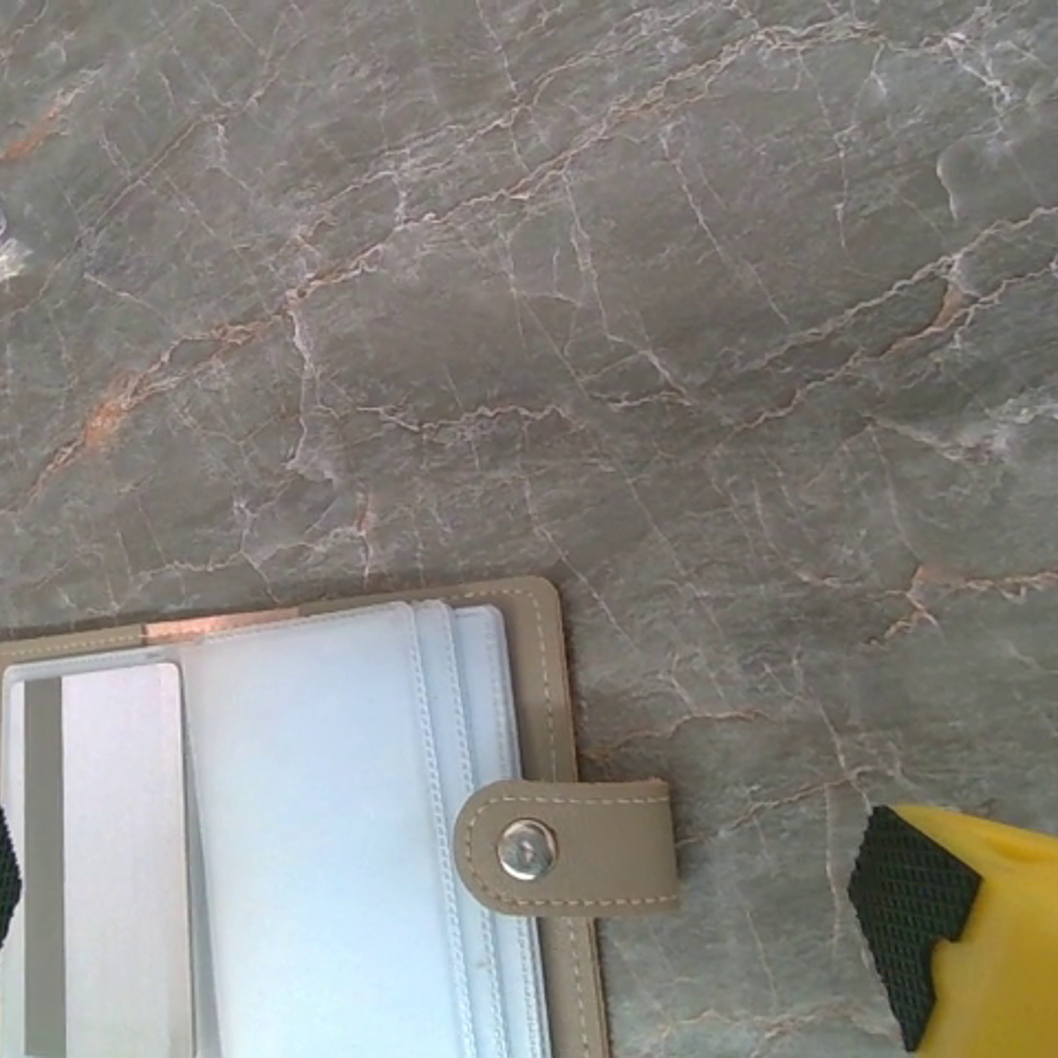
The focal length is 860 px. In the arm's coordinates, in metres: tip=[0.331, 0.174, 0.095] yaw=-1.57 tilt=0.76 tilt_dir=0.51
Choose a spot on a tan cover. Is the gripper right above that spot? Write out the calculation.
Tan cover: pixel (613, 869)
Spot straight below the gripper: (583, 787)
Gap right in the picture ≈ 0.005 m
Gap up in the picture ≈ -0.014 m
Picture right, in the arm's axes = (cos(yaw), sin(yaw)) = (cos(-1.57), sin(-1.57)) = (0.001, -1.000)
Picture up, in the arm's axes = (-sin(yaw), cos(yaw)) = (1.000, 0.001)
Move = gap right · picture right + gap up · picture up = 0.005 · (0.001, -1.000) + (-0.014) · (1.000, 0.001) = (-0.014, -0.005) m
New position = tip + move = (0.331, 0.174) + (-0.014, -0.005) = (0.317, 0.169) m
Distance to move = √((-0.014)² + (-0.005)²) = 0.015 m
Lined up (within 0.02 m)? 0.015 < 0.02, so yes
